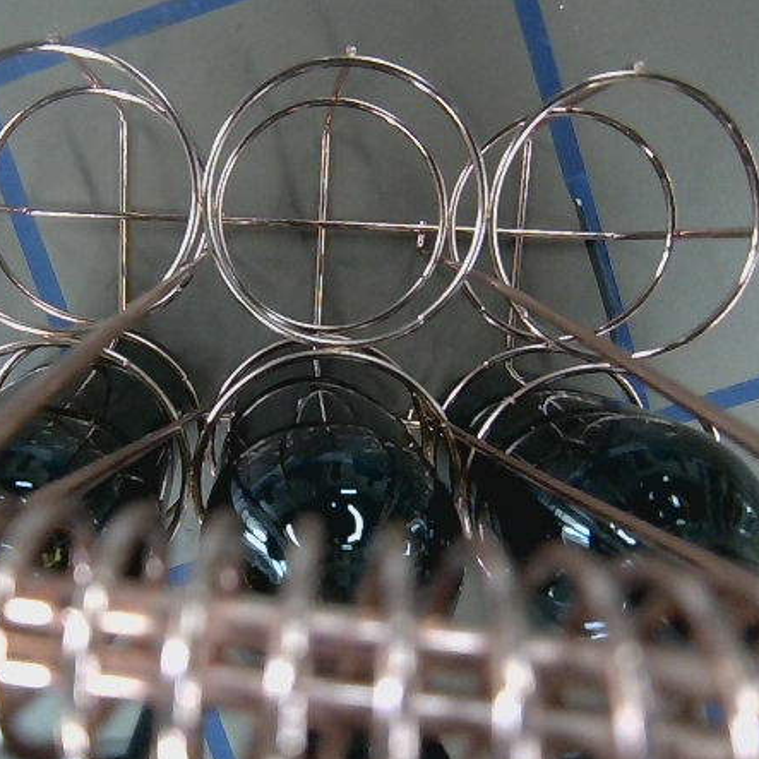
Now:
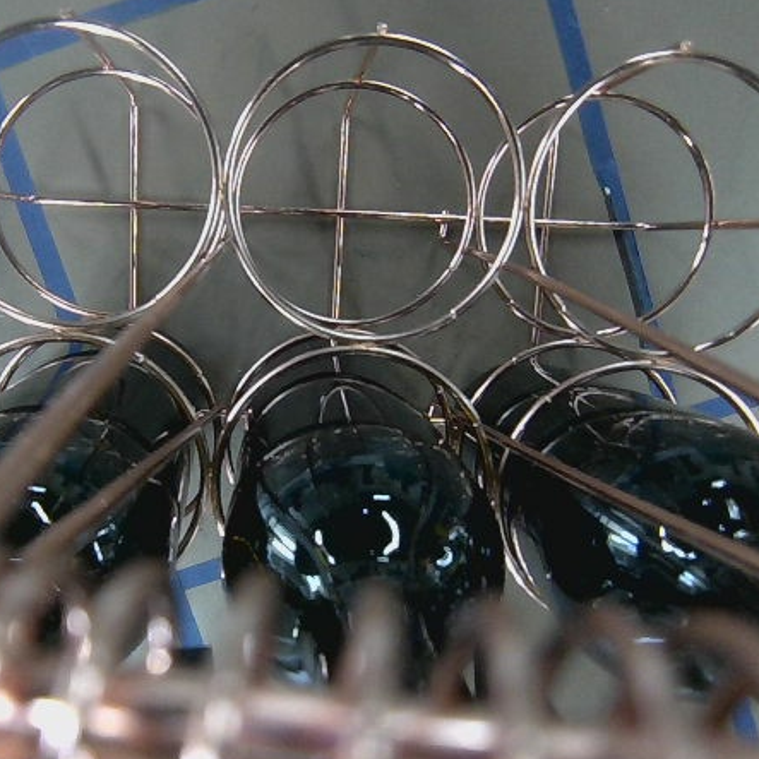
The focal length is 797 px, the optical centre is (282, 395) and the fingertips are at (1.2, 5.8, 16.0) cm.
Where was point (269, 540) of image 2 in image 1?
[242, 532]
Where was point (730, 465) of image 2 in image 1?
[677, 462]
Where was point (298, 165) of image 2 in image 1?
[282, 178]
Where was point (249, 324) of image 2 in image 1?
[234, 332]
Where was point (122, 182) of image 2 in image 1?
[111, 194]
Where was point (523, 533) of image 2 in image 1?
[488, 529]
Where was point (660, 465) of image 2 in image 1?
[611, 460]
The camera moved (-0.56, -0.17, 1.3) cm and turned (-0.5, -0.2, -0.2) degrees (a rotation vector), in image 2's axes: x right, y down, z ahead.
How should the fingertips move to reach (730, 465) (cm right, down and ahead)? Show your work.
Match in image 1: (677, 462)
Lens distortion: small
With the camera's turn undone = (677, 462) rotated by (0.5, 0.2, 0.2) degrees = (680, 456)
Disparity in x = 680 - 730 = -50 px
Pixels from centre = 680 - 282 = 398 px
Depth = (focal length * move right - pixels from centre * move ahead) / disparity = (797 * (-0.56) - 398 * 1.3) / (-50) = (-446.32 - 517.4) / (-50) = -963.72 / (-50) = 19.3 cm
Right of the camera = (x - centre x) * depth / focal length = (730 - 282) * 19.3 / 797 = 10.8 cm
Down from the camera = (y - centre y) * depth / focal length = (465 - 395) * 19.3 / 797 = 1.7 cm
Offset = (right, down, depth) - fingertips = (10.8, 1.7, 19.3) - (1.2, 5.8, 16.0) = (9.6, -4.1, 3.3) cm
Between the fingers? no
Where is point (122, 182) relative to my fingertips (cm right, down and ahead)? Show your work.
Match in image 1: (111, 194)
Lens distortion: small
With the camera's turn undone = (111, 194) rotated by (0.5, 0.2, 0.2) degrees = (114, 186)
Disparity in x = 114 - 122 = -8 px, too small to triangulate
Depth by eye ≈ 33.7 cm
Right of the camera = (x - centre x) * depth / focal length = (122 - 282) * 33.7 / 797 = -6.8 cm
Down from the camera = (y - centre y) * depth / focal length = (182 - 395) * 33.7 / 797 = -9.0 cm
Offset = (right, down, depth) - fingertips = (-6.8, -9.0, 33.7) - (1.2, 5.8, 16.0) = (-8.0, -14.8, 17.7) cm
Between the fingers? no
